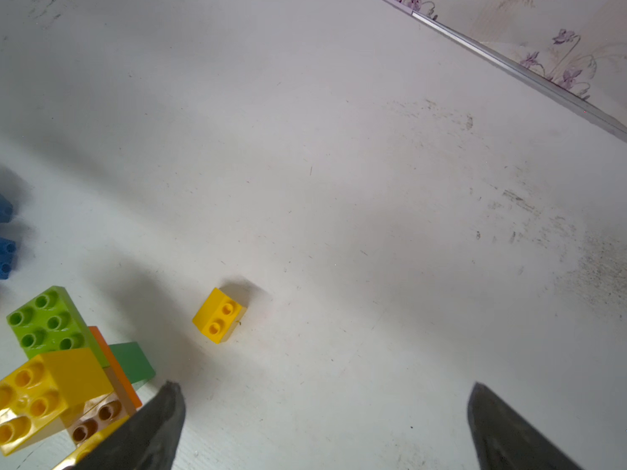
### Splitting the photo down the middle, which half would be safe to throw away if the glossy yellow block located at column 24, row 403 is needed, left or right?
right

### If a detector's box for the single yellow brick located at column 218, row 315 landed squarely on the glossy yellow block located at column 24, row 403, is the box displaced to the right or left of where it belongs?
left

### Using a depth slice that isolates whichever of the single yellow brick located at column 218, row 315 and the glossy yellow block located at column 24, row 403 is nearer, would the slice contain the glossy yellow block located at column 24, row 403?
yes

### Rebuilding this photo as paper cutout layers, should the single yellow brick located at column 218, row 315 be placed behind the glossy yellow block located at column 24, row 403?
yes

